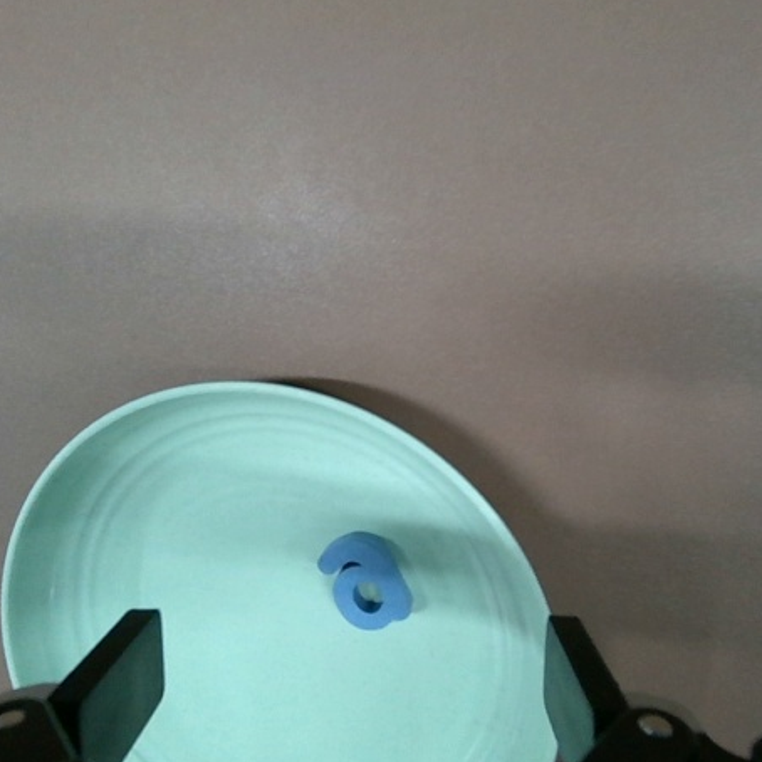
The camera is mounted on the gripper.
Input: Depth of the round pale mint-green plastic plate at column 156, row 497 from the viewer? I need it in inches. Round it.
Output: Approximately 9 inches.
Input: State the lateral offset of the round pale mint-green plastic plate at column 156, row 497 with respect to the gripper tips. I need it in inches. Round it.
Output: 3 inches to the left.
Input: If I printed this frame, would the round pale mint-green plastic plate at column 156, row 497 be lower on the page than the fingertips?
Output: No.
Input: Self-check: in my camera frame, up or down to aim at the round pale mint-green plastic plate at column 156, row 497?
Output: Up.
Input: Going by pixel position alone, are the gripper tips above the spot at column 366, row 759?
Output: Yes.
